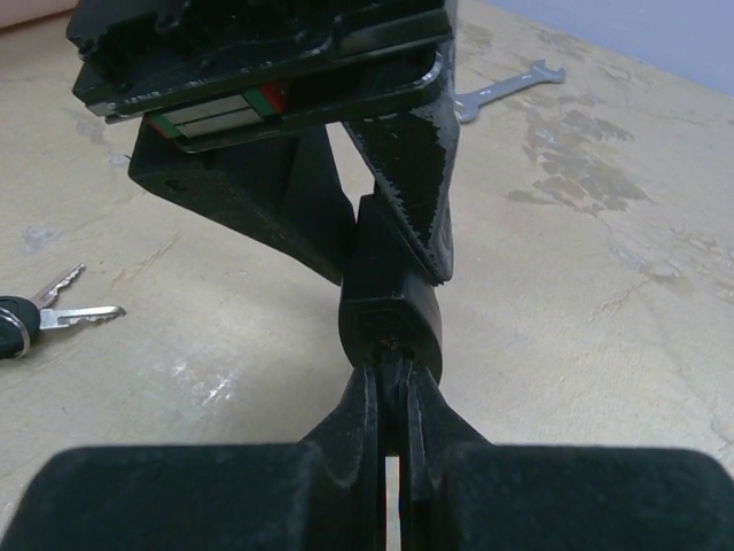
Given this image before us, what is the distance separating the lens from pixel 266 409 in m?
0.207

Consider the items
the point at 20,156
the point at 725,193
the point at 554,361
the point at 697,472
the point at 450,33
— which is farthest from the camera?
the point at 725,193

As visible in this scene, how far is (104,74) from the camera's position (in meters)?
0.103

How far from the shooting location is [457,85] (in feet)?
1.379

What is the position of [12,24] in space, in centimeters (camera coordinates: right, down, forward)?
(-24.5, -17.3, 36.1)

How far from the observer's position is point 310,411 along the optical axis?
20.9cm

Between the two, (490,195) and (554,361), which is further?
(490,195)

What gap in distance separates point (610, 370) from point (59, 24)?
0.441 metres

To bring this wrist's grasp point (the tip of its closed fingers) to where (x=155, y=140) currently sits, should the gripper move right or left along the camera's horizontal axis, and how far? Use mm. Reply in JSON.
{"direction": "left", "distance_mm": 57}

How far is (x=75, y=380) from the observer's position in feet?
0.670

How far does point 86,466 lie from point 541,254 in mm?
288

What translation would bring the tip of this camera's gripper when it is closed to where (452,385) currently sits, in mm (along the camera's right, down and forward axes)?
(31, 22, 78)

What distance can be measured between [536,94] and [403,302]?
367 mm

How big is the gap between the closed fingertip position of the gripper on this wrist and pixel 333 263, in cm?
3.7

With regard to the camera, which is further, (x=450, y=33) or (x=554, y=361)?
(x=554, y=361)

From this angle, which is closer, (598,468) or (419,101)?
(598,468)

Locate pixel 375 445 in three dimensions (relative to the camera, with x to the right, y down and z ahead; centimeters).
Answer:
(0.2, 2.9, 8.5)

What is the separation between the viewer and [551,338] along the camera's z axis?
0.827ft

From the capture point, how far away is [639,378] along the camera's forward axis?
9.54 inches

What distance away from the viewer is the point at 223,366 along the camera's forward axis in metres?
0.217

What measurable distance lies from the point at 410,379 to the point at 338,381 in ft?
0.320

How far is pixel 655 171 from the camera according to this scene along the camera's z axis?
0.378m

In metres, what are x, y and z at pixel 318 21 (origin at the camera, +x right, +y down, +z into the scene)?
(-0.008, -0.043, 0.085)

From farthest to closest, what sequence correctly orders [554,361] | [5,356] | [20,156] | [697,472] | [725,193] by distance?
[725,193], [20,156], [554,361], [5,356], [697,472]

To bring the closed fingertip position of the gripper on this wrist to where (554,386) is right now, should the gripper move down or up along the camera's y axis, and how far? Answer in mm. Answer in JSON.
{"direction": "down", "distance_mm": 25}

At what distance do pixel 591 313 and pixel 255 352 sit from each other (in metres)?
0.179

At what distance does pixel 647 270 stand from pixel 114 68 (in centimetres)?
30.0
